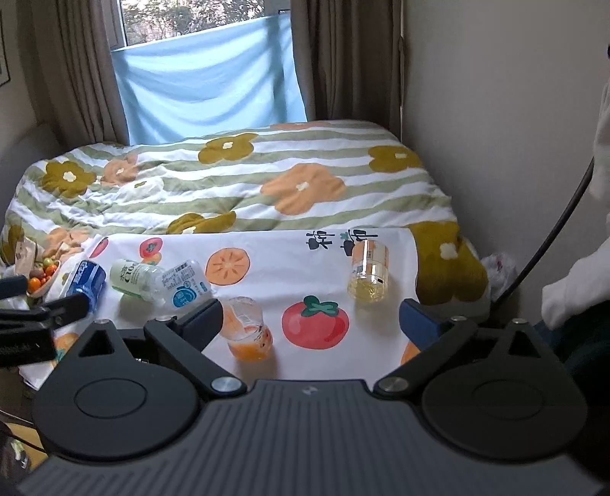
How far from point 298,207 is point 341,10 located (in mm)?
1037

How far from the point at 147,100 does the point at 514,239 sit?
1.93m

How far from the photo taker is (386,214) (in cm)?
74.9

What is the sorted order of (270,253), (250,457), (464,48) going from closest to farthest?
1. (250,457)
2. (270,253)
3. (464,48)

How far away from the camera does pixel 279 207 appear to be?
0.90 meters

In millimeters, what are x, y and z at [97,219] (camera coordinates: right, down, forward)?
(-876, -61, 944)

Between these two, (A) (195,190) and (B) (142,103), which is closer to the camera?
(A) (195,190)

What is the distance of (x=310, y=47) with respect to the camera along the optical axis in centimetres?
122.4

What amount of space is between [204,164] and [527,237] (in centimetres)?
120.9

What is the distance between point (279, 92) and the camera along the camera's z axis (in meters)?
1.52

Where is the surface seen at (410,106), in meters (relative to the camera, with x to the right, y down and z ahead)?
(0.516, -0.646, 1.273)

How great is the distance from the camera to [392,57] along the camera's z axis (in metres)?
1.20

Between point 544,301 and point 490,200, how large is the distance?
659mm

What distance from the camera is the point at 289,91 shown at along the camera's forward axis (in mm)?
1519

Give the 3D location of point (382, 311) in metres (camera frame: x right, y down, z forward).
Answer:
(0.109, 0.114, 0.399)

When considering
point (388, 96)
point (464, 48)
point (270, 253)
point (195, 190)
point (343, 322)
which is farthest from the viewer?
point (388, 96)

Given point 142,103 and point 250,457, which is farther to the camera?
point 142,103

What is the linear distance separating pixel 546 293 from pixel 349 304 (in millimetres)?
285

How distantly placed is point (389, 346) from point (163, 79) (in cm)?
172.6

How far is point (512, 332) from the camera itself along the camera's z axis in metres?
0.07

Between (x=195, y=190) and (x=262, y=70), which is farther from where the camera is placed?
(x=262, y=70)

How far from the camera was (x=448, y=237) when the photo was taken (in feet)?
2.09

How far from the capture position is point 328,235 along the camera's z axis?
52.5 cm
